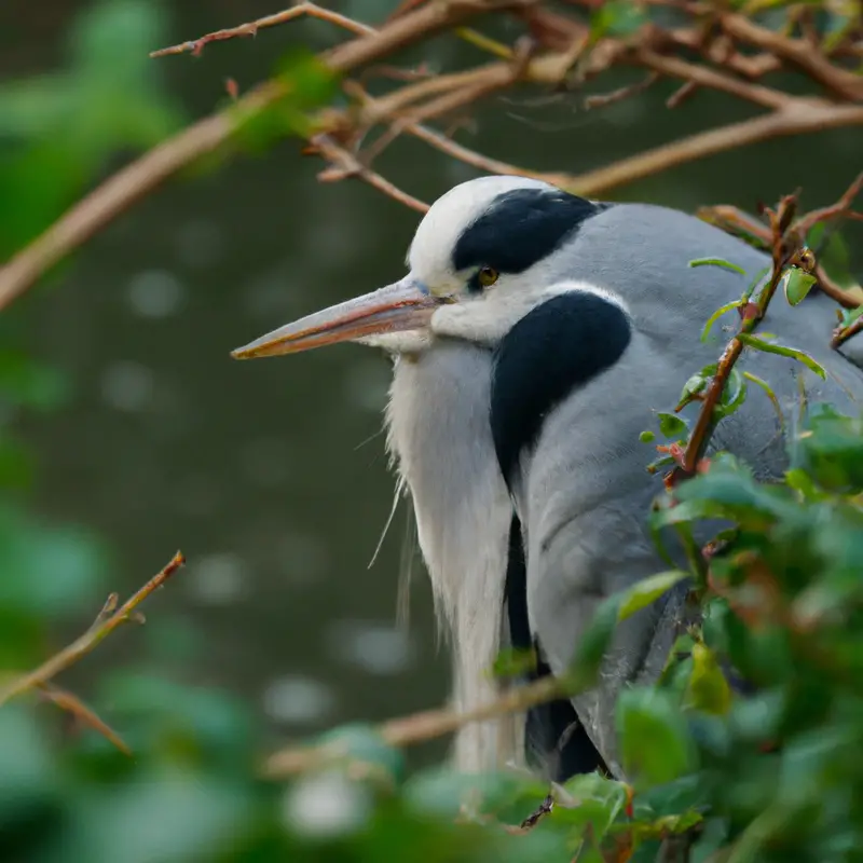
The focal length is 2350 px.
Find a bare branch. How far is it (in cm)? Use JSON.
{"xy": [421, 726], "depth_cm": 115.6}
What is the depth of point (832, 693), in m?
1.147
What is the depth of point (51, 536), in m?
1.012
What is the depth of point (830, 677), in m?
1.140
